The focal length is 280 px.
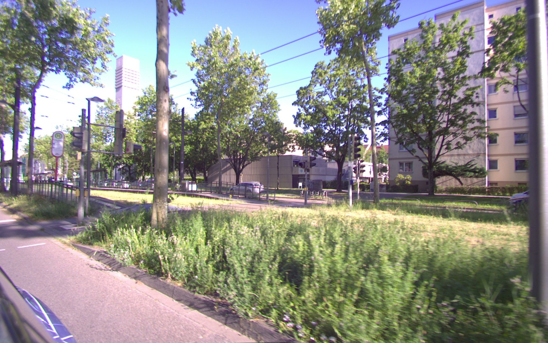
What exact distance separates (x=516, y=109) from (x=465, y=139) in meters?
9.78

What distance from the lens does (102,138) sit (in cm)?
4122

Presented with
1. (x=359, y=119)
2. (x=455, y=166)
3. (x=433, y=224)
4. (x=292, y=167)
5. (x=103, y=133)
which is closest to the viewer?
(x=433, y=224)

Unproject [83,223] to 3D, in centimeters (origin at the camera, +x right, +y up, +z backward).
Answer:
(-565, -157, -865)

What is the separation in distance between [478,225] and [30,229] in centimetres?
1320

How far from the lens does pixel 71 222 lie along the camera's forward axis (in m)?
9.49

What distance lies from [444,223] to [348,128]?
874 inches

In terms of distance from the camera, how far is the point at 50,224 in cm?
929

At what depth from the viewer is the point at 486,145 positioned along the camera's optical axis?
30.4m

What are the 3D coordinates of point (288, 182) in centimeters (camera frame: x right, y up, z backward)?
(326, -198, -4857)

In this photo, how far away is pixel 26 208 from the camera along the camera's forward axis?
1230cm

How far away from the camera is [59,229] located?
835cm

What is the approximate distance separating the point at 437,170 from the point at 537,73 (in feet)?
104

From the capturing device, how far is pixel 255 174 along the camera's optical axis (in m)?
53.6

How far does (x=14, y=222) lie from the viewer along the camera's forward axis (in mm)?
9811

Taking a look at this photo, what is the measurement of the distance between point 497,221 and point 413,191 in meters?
24.4

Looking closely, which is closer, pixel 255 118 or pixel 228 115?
pixel 228 115

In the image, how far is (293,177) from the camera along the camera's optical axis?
47.9 m

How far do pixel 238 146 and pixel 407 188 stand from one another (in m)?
26.4

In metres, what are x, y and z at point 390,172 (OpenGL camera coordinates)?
(16.23, -0.28, -38.24)

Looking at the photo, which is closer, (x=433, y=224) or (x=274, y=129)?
(x=433, y=224)

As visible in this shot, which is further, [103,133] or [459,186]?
[103,133]

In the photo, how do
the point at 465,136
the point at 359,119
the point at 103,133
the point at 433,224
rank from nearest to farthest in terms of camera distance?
the point at 433,224, the point at 465,136, the point at 359,119, the point at 103,133
